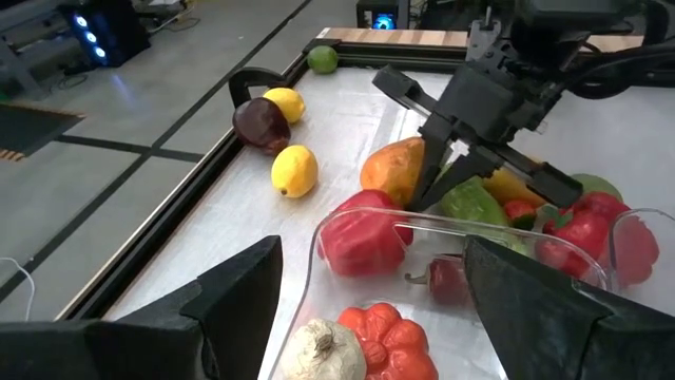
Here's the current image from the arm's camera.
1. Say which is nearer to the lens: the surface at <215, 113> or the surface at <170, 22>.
The surface at <215, 113>.
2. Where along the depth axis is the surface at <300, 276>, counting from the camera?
33.0 cm.
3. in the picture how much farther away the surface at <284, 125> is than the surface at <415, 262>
16.0 cm.
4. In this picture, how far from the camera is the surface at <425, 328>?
27.8 cm.
